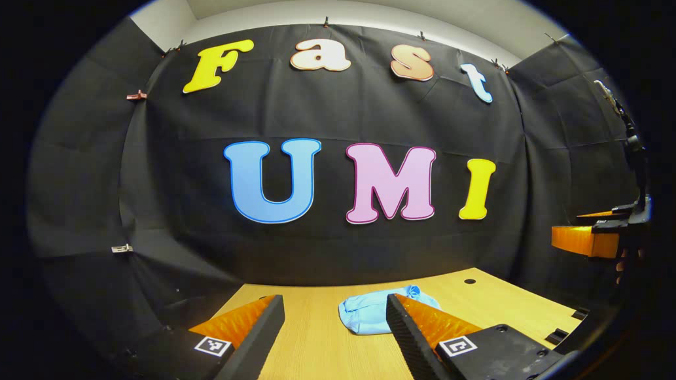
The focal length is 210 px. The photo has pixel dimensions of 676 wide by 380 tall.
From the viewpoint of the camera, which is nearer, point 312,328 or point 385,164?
point 312,328

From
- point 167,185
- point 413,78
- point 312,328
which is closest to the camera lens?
point 312,328

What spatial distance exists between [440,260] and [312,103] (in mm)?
876

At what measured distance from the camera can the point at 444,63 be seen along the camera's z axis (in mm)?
709

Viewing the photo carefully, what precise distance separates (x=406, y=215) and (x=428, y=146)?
1.017 ft

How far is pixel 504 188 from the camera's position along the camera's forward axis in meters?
0.760

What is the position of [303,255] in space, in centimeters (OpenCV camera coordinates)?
(-12.7, 26.7, 72.7)

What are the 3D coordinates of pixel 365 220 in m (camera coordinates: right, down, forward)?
(0.095, 0.118, 0.725)

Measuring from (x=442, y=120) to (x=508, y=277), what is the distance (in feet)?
3.321

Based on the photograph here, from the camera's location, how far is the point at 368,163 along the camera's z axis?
0.718m

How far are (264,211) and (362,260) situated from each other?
0.415 meters

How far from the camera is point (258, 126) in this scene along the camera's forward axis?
0.665 m

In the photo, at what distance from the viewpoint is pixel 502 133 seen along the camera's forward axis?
73.8cm

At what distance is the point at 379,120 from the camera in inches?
28.14

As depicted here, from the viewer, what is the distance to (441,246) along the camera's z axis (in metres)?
0.778

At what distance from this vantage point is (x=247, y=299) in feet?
2.077

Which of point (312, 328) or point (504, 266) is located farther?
point (504, 266)
